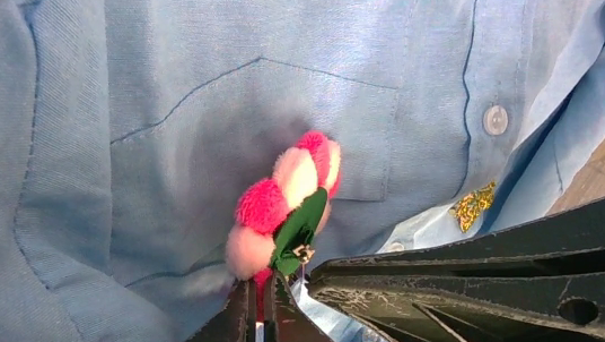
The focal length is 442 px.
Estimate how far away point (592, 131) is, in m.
0.250
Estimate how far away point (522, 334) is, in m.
0.159
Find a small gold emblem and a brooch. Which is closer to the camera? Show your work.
Small gold emblem: pixel (473, 205), depth ≈ 26.1 cm
Brooch: pixel (285, 209), depth ≈ 14.3 cm
Depths: 14.3 < 26.1
Closer to the camera: brooch
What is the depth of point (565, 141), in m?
0.255
